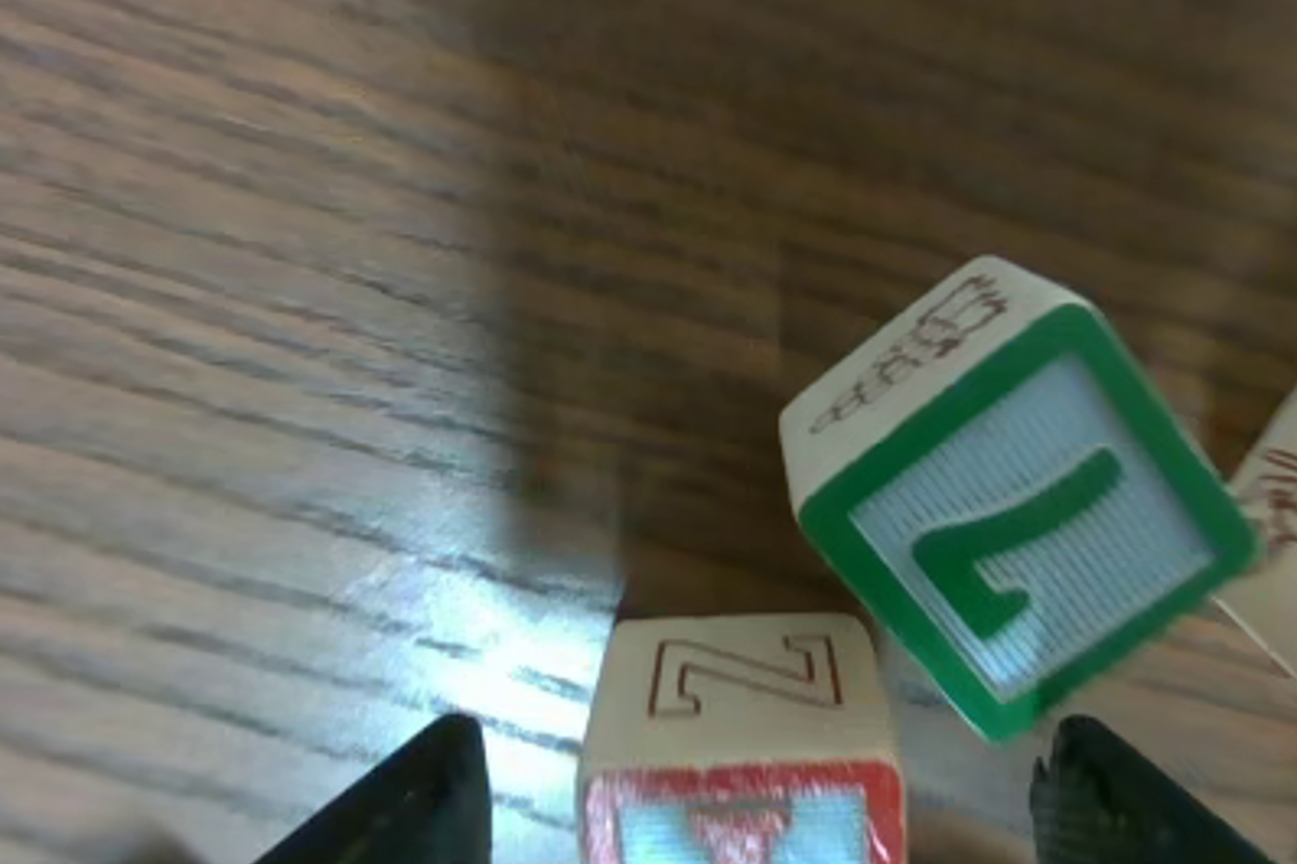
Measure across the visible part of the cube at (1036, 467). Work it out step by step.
Actual span ≈ 2.9 cm
Endpoints: (862, 599), (1148, 384)
Span in pixels = √((1148 - 862)² + (599 - 384)²) = 358 px
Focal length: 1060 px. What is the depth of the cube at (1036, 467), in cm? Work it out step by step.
Depth = focal length · actual span / span in pixels = 1060 · 2.9 / 358 = 8.6 cm
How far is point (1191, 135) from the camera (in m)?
0.111
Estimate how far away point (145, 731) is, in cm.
12.5
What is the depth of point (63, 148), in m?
0.109
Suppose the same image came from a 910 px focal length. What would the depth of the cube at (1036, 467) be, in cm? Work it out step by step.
Depth = focal length · actual span / span in pixels = 910 · 2.9 / 358 = 7.4 cm
